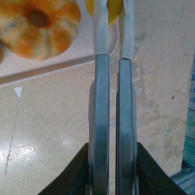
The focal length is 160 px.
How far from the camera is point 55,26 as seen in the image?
0.531 feet

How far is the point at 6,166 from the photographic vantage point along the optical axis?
21.2 centimetres

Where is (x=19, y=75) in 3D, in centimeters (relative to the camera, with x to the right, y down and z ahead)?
(-9.2, -2.6, 19.6)

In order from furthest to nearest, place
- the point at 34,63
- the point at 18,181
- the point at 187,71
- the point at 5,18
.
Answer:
1. the point at 187,71
2. the point at 18,181
3. the point at 34,63
4. the point at 5,18

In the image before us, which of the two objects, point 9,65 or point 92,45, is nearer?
point 9,65

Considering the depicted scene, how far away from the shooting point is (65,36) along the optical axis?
168 mm

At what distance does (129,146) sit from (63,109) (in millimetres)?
169

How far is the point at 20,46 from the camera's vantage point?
0.515 feet

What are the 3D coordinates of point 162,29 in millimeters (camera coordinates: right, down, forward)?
(119, -124, 280)

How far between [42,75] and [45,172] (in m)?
0.141

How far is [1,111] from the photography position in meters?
0.197

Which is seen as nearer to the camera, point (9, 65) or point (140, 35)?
point (9, 65)

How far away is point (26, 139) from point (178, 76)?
301 mm

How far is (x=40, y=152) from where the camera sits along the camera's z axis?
227 millimetres

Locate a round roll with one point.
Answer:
[33,24]

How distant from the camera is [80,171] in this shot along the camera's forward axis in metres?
0.064

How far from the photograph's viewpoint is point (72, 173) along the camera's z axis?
0.203ft

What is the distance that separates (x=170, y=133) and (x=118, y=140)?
31.8 cm
